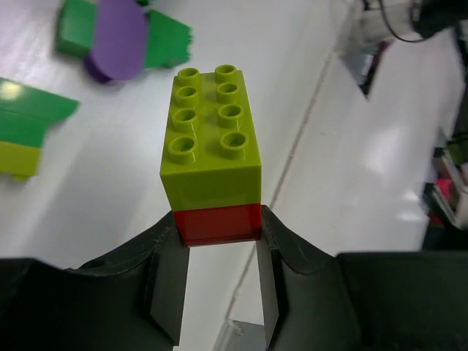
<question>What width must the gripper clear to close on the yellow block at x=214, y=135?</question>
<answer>Approx. 3.0 centimetres.</answer>
